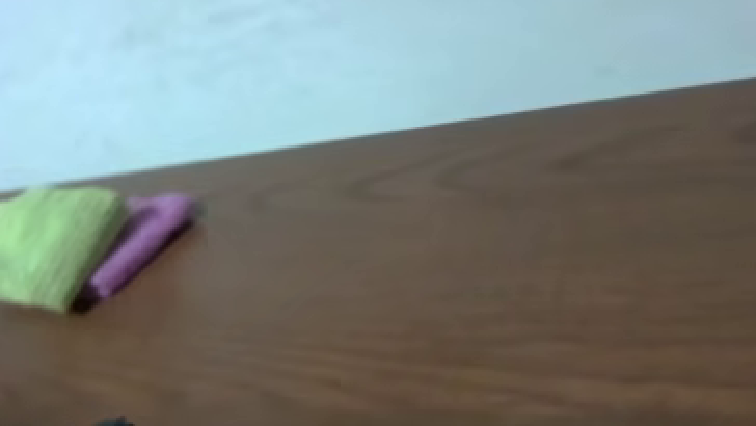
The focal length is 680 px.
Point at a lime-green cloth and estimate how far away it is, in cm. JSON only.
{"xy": [38, 252], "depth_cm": 57.6}
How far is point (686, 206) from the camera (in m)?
0.448
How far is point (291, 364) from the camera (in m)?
0.437
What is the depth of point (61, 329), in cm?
56.4
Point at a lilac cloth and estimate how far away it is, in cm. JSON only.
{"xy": [163, 215], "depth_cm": 63.4}
